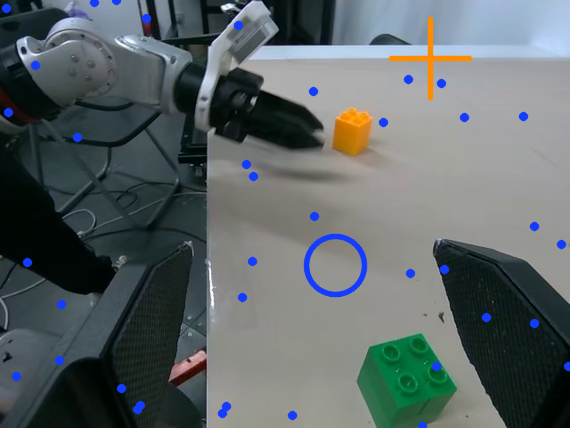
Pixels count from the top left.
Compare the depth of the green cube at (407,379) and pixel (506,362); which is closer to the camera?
pixel (506,362)
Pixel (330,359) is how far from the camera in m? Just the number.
0.205
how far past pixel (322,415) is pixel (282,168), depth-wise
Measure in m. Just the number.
0.183
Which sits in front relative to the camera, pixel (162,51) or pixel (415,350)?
pixel (415,350)
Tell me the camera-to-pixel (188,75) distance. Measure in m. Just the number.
0.314
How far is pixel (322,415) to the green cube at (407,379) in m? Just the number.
0.049
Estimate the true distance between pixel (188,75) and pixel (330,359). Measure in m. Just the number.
0.261
